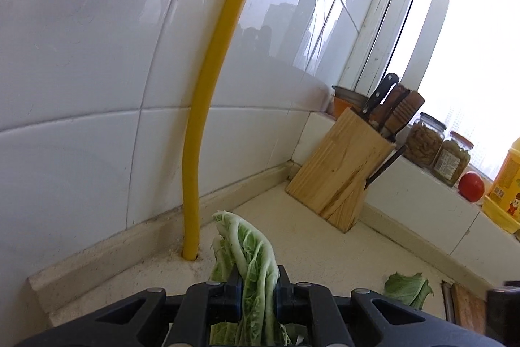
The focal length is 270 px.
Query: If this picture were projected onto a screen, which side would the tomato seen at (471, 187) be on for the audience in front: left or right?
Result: right
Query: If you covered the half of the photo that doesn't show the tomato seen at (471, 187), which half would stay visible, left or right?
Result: right
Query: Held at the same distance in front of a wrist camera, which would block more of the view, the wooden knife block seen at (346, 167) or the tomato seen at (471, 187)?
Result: the wooden knife block
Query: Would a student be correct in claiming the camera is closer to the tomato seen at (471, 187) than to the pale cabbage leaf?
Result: no
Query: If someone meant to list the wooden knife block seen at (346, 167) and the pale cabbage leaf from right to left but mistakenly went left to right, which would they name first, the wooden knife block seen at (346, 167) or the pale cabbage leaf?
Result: the pale cabbage leaf
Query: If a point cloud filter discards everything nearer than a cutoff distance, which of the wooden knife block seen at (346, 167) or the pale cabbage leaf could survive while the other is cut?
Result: the wooden knife block
